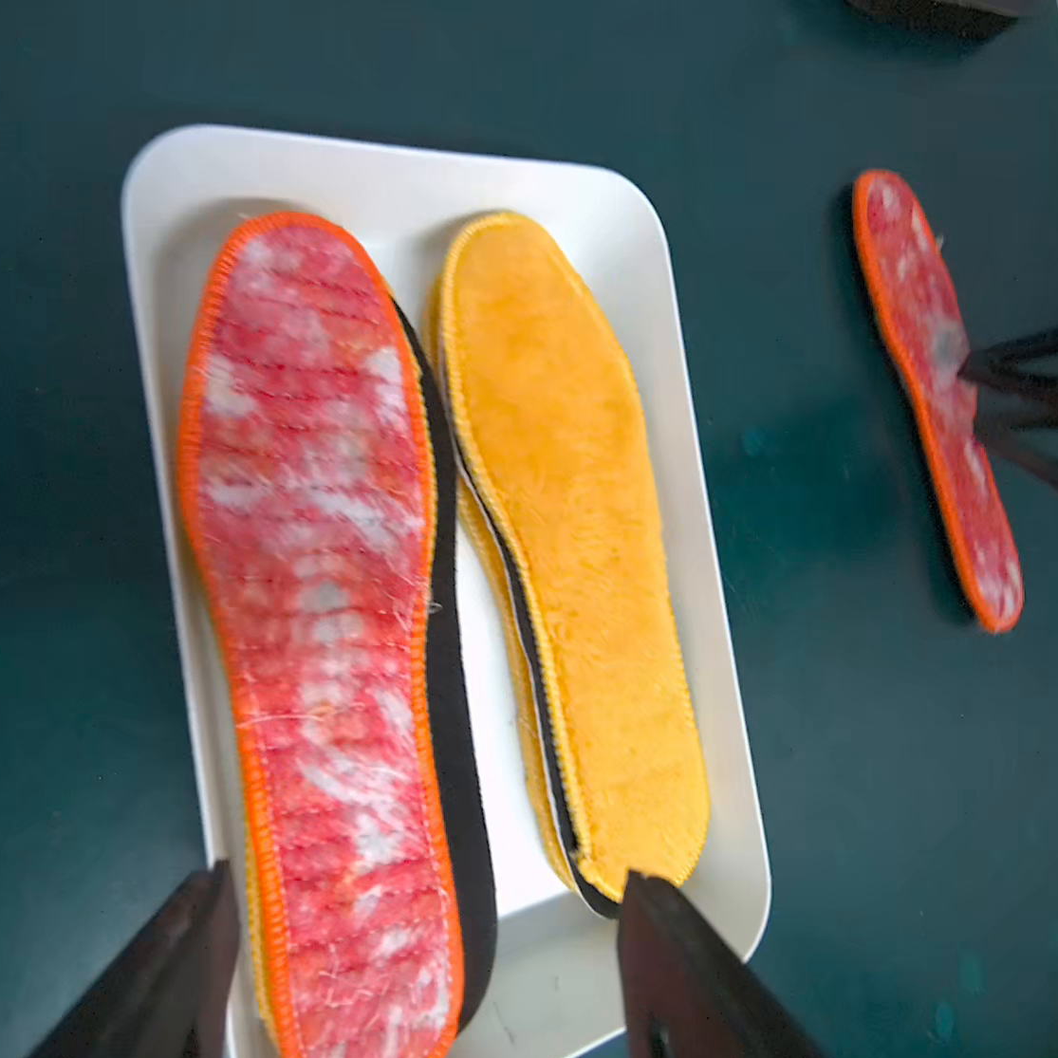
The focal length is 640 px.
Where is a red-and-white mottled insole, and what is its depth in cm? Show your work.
Position in the image: (900, 254)
Edge pixels: (876, 171), (1012, 626)
Apparent span = √((1012 − 876)² + (626 − 171)²) = 475 px
True span ≈ 23.3 cm
Depth = focal length × true span ÷ apparent span = 640 × 23.3 ÷ 475 = 31.4 cm
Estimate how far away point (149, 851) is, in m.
0.189
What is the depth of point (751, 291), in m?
0.301
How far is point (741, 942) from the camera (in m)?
0.227
